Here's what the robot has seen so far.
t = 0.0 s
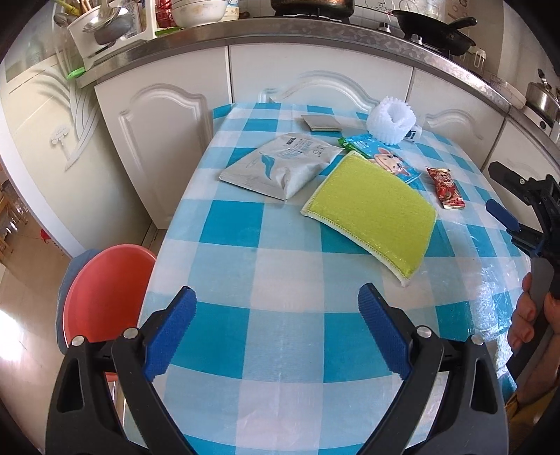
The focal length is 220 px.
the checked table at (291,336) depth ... 14 cm
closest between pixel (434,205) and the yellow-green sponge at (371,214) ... The yellow-green sponge at (371,214)
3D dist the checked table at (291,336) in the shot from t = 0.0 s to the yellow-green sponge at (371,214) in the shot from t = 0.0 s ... 13 cm
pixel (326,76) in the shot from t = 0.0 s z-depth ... 37 cm
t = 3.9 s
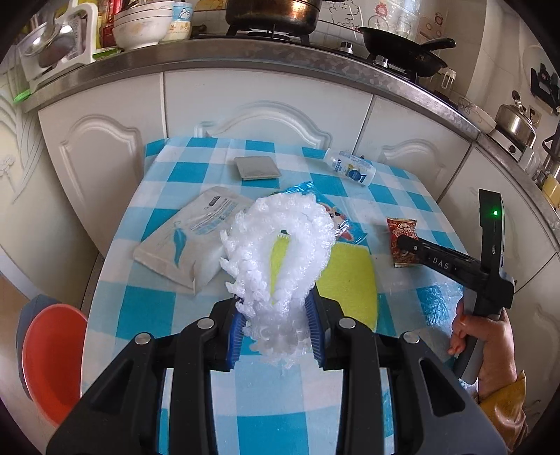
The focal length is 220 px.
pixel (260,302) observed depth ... 9 cm
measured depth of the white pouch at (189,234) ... 20 cm
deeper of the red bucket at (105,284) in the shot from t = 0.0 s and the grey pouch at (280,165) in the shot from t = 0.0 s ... The red bucket
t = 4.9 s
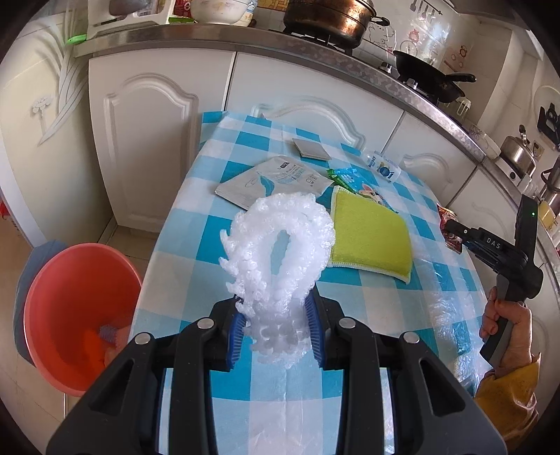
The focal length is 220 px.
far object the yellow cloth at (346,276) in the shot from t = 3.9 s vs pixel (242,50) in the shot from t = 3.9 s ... Pixel (242,50) in the shot from t = 3.9 s
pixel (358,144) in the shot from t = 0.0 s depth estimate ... 29 cm
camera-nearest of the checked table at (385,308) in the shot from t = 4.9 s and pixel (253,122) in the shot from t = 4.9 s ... The checked table at (385,308) in the shot from t = 4.9 s
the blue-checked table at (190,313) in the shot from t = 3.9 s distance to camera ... 17 cm
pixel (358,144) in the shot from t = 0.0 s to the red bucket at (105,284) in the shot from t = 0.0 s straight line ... 48 cm
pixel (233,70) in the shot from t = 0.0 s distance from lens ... 36 cm
